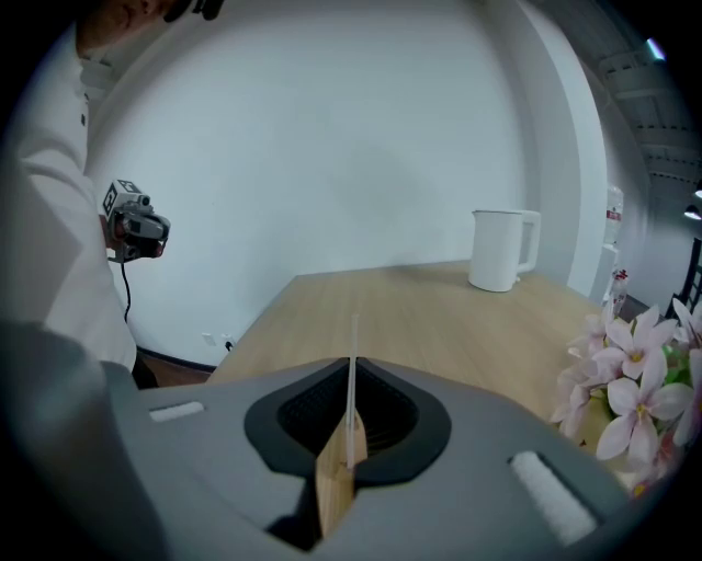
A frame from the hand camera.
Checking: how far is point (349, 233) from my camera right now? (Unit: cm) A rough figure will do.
~63 centimeters.

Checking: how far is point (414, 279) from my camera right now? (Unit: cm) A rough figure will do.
~55 centimeters.

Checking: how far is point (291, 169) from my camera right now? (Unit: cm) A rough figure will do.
~54 centimeters.

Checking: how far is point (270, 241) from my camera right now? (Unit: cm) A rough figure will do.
~65 centimeters.

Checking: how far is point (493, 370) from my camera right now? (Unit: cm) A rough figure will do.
~21 centimeters.

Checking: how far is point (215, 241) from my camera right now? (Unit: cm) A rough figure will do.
~65 centimeters.

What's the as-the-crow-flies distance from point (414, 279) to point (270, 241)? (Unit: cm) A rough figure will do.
~59 centimeters.

